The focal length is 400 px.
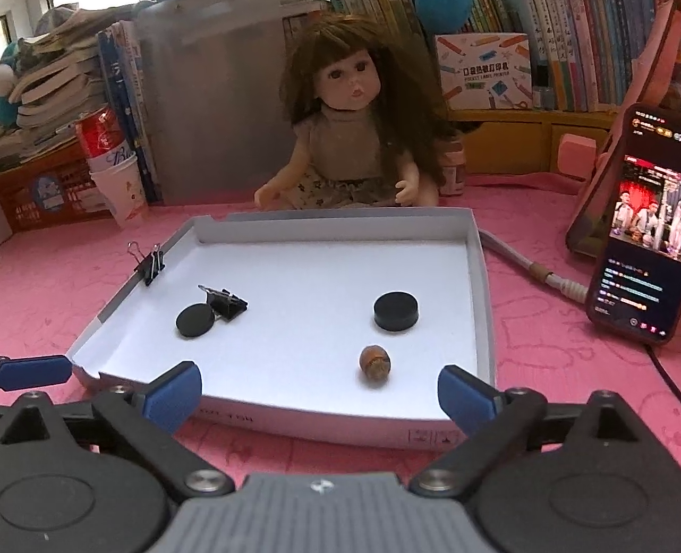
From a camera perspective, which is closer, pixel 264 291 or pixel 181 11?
pixel 264 291

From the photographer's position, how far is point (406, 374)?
25.5 centimetres

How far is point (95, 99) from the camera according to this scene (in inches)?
18.77

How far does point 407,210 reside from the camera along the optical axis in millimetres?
367

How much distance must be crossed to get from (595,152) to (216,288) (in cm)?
38.1

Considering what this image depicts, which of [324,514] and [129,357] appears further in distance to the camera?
[129,357]

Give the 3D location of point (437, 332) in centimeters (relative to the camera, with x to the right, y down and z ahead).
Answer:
(7.1, 4.1, 28.0)

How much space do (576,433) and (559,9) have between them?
0.50 meters

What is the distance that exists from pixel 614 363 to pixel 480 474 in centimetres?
24.0

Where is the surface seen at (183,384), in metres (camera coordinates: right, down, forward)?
(-0.048, 0.033, 0.112)

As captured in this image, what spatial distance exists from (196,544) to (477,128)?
49.9 centimetres

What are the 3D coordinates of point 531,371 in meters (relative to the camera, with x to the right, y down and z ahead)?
(0.129, 0.064, 0.240)

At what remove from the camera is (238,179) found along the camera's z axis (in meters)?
0.54

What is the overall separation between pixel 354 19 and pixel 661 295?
365 mm

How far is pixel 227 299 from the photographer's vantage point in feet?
1.06

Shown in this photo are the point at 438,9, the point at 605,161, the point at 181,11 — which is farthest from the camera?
the point at 181,11

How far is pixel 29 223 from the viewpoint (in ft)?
2.08

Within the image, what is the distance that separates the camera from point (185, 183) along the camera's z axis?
1.771 ft

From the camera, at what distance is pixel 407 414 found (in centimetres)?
22.9

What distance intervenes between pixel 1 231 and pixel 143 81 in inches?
19.96

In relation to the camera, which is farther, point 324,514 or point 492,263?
point 492,263

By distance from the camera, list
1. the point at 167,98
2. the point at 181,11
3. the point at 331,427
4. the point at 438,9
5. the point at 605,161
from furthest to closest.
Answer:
1. the point at 167,98
2. the point at 181,11
3. the point at 438,9
4. the point at 605,161
5. the point at 331,427

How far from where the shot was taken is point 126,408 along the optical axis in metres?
0.08
